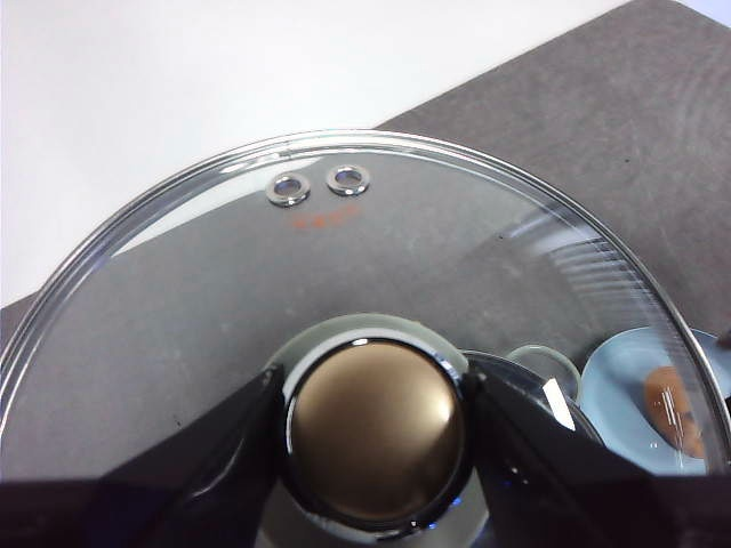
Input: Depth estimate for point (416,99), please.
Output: 852 mm
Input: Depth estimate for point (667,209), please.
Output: 691 mm
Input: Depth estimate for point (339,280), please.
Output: 579 mm
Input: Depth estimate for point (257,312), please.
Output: 581 mm
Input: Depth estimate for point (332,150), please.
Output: 189 mm
